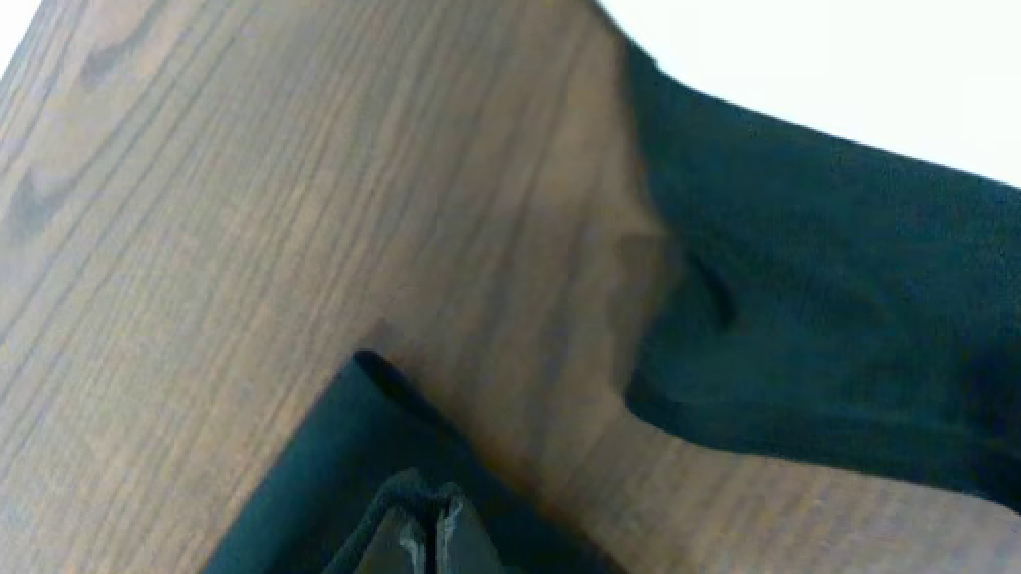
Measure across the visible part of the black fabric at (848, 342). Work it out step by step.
Physical size ≈ 6.4 cm
Edge pixels: (814, 460), (904, 157)
Size in pixels = √((904 − 814)² + (460 − 157)²) = 316 px
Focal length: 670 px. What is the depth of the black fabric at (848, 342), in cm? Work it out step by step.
Distance = focal length × physical size ÷ size in pixels = 670 × 6.4 ÷ 316 = 13.6 cm
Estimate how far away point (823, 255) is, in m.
0.136
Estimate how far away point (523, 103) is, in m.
0.196
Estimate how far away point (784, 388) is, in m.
0.139
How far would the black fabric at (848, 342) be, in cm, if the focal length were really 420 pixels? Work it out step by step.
Distance = focal length × physical size ÷ size in pixels = 420 × 6.4 ÷ 316 = 8.5 cm
